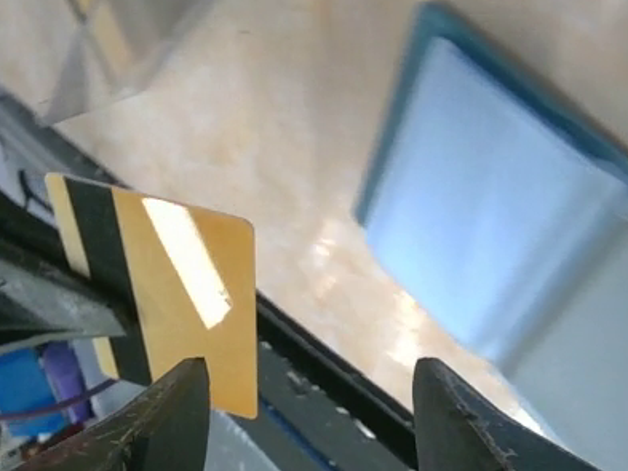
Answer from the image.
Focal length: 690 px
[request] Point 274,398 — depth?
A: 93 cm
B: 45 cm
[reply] B: 45 cm
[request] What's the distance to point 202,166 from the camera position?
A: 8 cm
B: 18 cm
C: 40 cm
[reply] C: 40 cm
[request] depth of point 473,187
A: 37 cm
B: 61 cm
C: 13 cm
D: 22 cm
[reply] D: 22 cm
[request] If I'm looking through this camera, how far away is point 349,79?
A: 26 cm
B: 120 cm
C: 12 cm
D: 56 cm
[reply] A: 26 cm
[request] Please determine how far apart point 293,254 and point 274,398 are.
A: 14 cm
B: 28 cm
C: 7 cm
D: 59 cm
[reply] A: 14 cm
